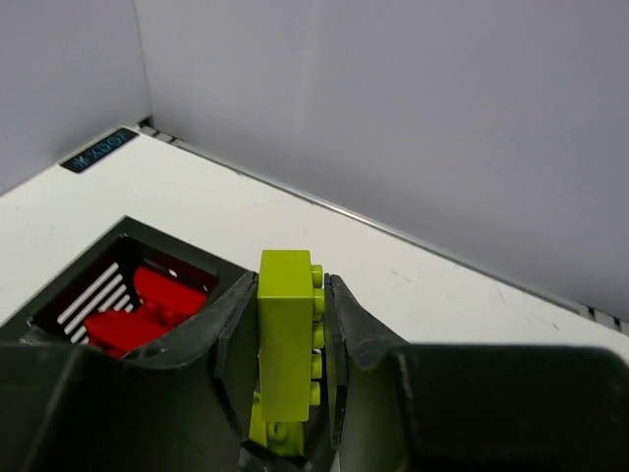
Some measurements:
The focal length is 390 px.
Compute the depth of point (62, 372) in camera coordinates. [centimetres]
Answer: Close to 3.3 centimetres.
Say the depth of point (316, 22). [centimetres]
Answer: Point (316, 22) sits about 40.9 centimetres away.
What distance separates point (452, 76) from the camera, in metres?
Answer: Looks like 0.386 metres.
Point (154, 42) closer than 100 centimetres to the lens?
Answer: Yes
